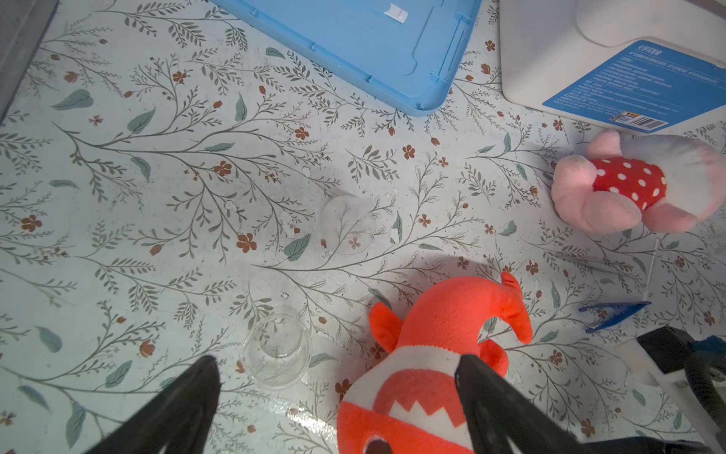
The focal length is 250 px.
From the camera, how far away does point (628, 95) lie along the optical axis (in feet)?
1.001

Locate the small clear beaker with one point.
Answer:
[277,350]

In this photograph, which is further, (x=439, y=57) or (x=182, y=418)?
(x=439, y=57)

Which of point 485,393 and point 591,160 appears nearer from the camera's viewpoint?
point 485,393

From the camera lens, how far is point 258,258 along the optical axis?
252mm

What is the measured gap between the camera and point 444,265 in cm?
28.7

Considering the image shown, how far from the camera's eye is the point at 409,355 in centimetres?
20.1

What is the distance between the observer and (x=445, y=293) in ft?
0.759

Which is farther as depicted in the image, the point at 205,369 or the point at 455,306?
the point at 455,306

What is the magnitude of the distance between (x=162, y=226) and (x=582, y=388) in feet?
1.568

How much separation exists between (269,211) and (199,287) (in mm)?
92

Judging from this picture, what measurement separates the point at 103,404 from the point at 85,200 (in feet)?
0.545

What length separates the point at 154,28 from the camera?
27.8 centimetres

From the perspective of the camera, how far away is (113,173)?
243 mm

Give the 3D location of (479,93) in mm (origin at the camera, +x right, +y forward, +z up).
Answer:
(187, 344, 166)

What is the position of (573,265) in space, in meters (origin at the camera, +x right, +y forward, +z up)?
(0.292, 0.319, -0.048)

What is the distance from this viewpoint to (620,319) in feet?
1.006

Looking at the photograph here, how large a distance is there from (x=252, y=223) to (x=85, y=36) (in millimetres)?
252
